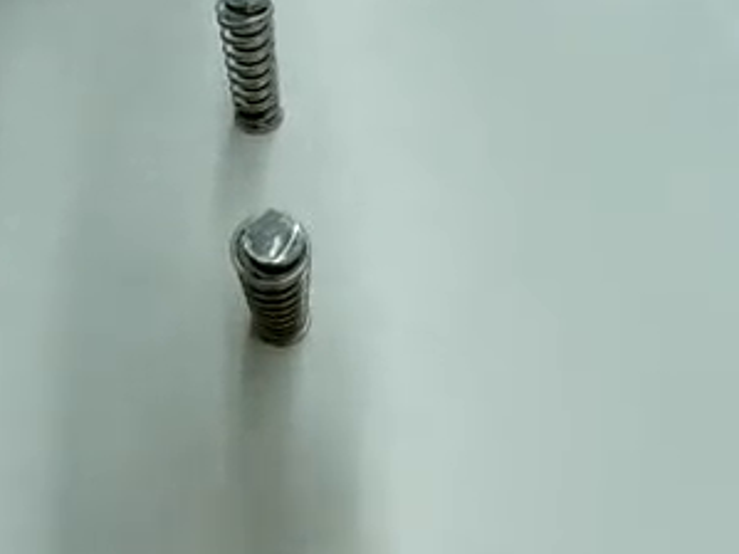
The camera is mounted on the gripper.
* **the surface at (705, 184) distance from lens:** 0.200m
* **the surface at (572, 161) camera range:** 0.189m
* **the surface at (490, 456) z distance from camera:** 0.147m
